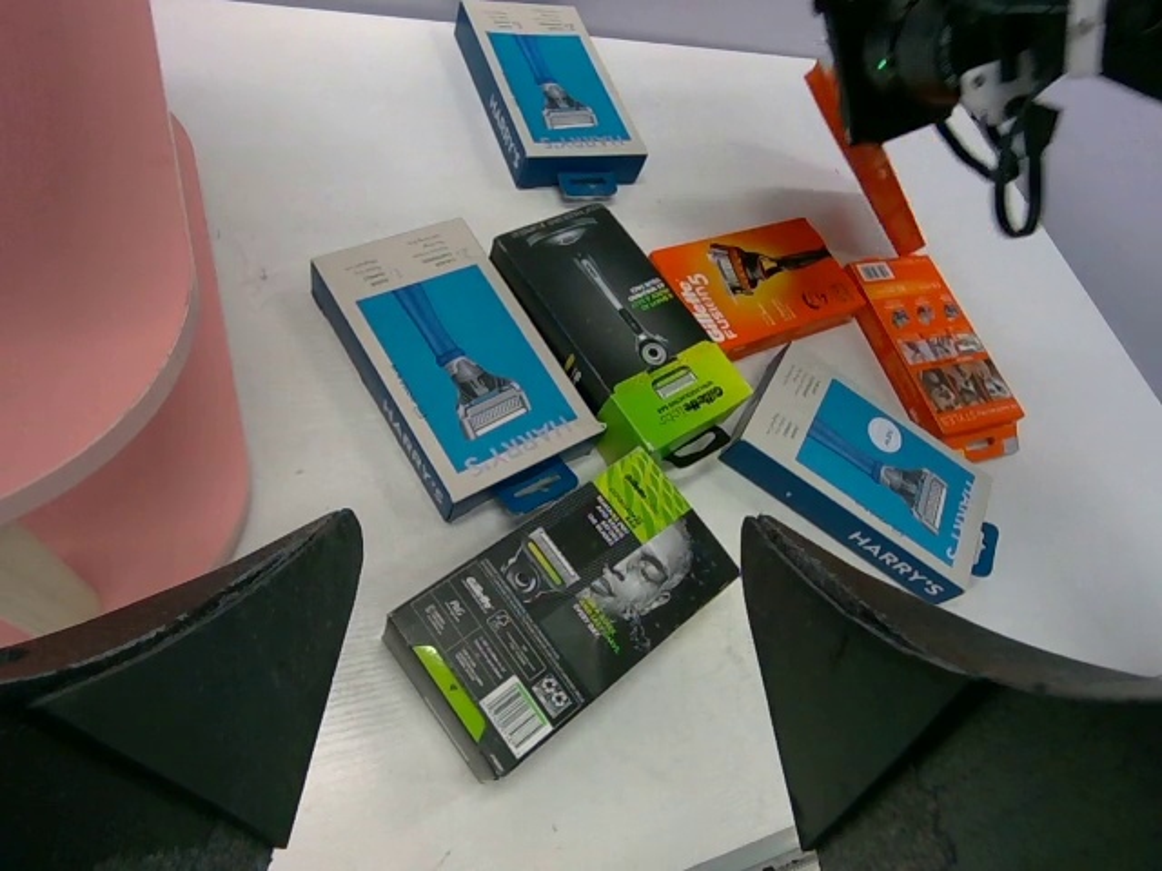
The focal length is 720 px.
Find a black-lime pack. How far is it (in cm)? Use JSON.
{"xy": [643, 362], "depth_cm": 47.1}
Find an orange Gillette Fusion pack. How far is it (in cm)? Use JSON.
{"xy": [946, 380], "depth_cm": 59.4}
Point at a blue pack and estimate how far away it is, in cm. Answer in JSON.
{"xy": [563, 126], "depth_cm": 58.3}
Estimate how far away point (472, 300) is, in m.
0.48
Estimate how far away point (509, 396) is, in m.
0.45
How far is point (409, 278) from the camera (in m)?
0.47
